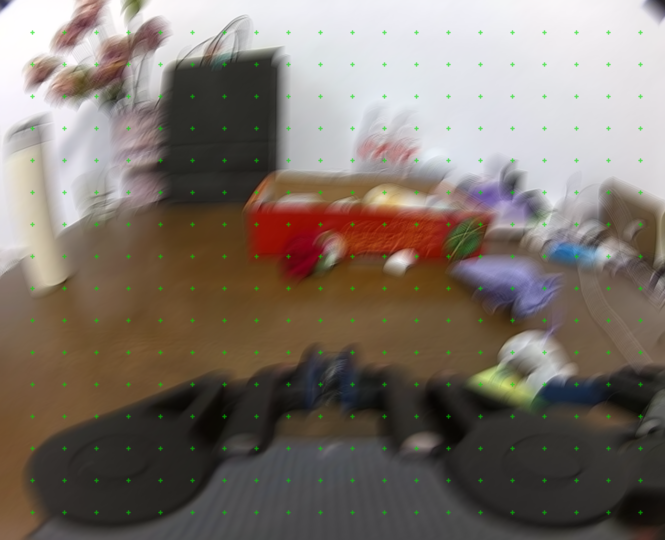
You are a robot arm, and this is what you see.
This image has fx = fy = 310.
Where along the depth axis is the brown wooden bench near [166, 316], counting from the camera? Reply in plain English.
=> 10.7 inches or so.
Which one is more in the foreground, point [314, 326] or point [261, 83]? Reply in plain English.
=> It's point [314, 326].
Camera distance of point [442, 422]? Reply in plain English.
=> That's 3.0 inches.
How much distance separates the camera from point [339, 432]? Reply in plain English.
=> Around 7.1 inches.
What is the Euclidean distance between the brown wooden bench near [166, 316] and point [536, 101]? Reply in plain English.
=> It's about 37.6 inches.
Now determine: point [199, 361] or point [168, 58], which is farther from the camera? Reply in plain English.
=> Point [168, 58] sits farther back.
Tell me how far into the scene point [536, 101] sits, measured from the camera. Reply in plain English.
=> I'd say 23.9 inches.
